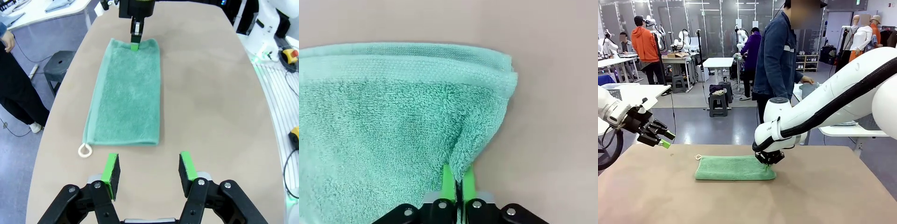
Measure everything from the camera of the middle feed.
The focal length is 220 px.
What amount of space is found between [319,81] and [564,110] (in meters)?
0.182

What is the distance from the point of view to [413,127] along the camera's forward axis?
5.57 inches

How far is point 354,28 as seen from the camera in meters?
0.141

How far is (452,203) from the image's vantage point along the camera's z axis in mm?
101

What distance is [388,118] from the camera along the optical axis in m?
0.142

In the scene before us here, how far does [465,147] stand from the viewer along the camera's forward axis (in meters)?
0.135

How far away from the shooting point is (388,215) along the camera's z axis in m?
0.090

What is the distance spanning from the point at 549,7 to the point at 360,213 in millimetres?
218

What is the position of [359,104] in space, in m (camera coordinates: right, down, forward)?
(-0.062, -0.005, 0.142)

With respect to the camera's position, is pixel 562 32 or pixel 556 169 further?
pixel 556 169

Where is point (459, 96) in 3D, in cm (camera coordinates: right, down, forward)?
(0.7, -0.9, 13.3)

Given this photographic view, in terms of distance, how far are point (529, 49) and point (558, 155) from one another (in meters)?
0.083

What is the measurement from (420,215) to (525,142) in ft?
0.303

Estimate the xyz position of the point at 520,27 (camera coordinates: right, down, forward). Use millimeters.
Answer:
(48, -57, 133)

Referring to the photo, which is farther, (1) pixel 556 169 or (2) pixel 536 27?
(1) pixel 556 169

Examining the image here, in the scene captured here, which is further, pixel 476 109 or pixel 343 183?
pixel 343 183

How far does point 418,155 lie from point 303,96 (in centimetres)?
10.3

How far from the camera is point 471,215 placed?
0.092 m

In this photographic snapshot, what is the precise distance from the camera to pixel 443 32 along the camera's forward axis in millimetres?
137

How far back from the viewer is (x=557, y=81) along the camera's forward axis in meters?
0.138

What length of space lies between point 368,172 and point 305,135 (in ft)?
0.217
